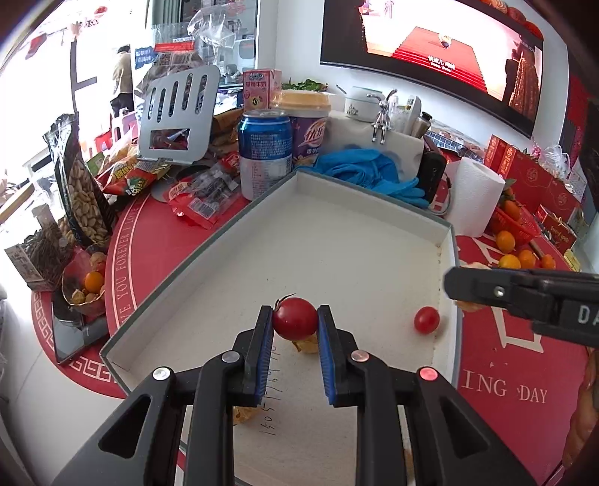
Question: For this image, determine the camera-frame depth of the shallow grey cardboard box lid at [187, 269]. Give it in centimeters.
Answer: 16.7 cm or so.

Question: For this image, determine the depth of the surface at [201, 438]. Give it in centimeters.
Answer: 4.1 cm or so.

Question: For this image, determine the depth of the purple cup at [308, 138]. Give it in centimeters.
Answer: 26.8 cm or so.

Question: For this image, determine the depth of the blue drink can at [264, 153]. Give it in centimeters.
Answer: 23.3 cm or so.

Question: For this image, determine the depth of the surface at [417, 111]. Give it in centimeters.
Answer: 24.6 cm or so.

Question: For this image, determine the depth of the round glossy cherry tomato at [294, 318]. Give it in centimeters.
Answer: 10.9 cm or so.

